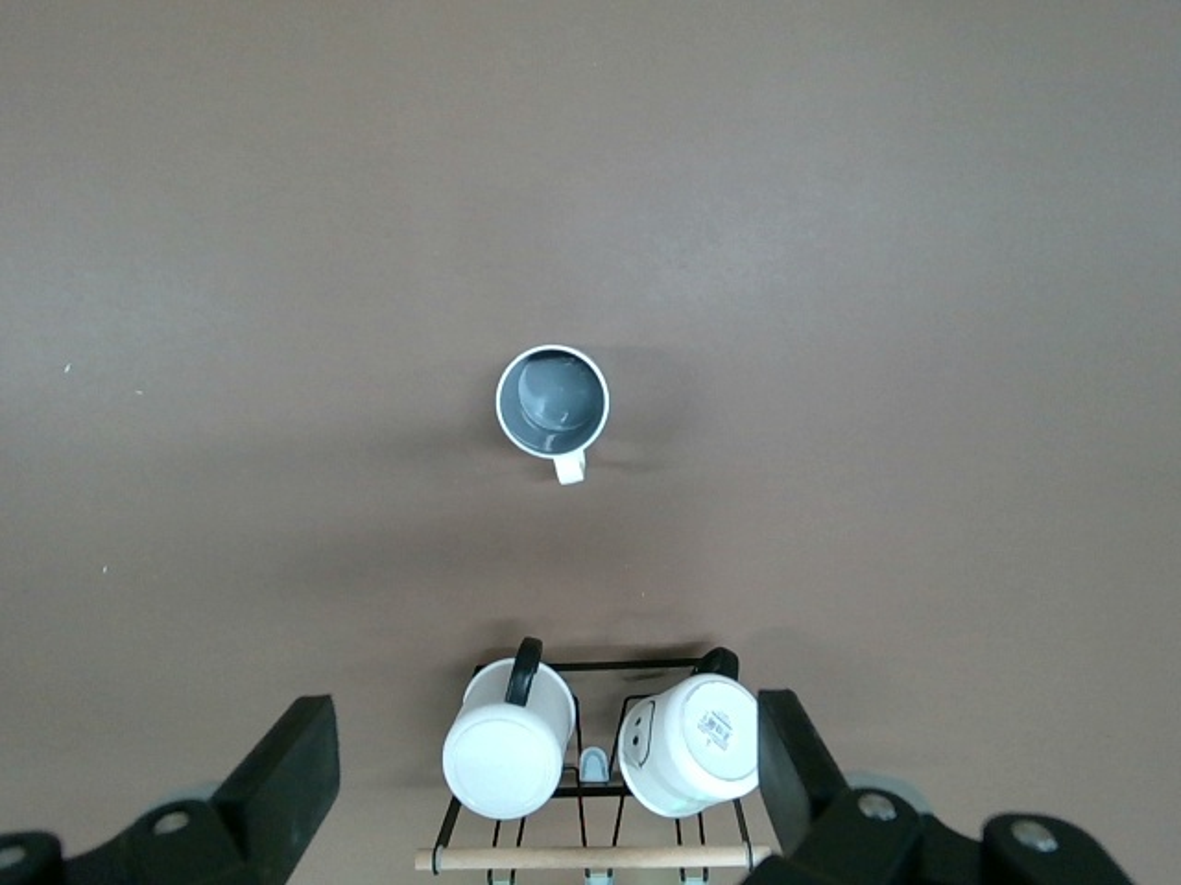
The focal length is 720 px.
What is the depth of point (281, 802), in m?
0.123
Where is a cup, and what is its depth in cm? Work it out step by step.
Pixel: (550, 391)
Edge pixels: (532, 454), (572, 349)
Apparent span = √((572 - 532)² + (454 - 349)²) = 112 px
True span ≈ 9.5 cm
Distance from the camera = focal length × true span / apparent span = 720 × 9.5 / 112 = 61.1 cm
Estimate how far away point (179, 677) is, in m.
0.666
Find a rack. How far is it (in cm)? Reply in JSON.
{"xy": [694, 856], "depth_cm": 48.9}
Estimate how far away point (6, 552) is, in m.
0.649
